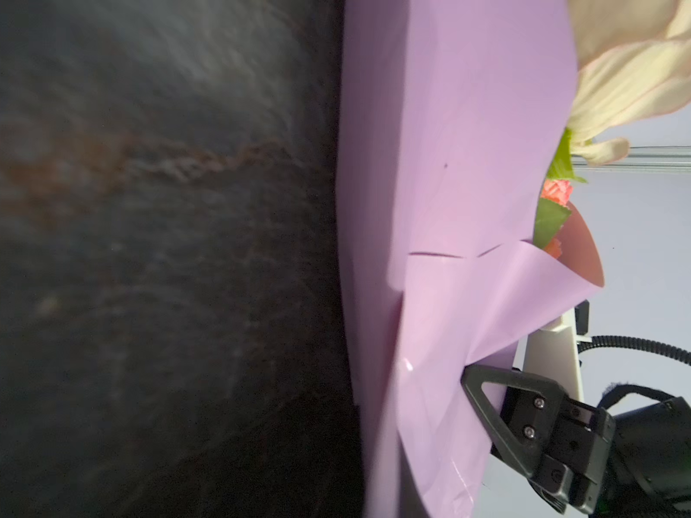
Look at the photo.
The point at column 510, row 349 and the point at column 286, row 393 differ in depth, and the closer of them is the point at column 286, row 393.
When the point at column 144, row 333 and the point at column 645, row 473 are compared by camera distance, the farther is the point at column 645, row 473.
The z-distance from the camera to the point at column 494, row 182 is 9.0 cm.
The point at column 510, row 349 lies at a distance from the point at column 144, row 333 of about 23.0 cm.
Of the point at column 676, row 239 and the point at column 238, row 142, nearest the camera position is the point at column 238, row 142.
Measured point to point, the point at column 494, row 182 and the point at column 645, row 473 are 28.4 cm apart.
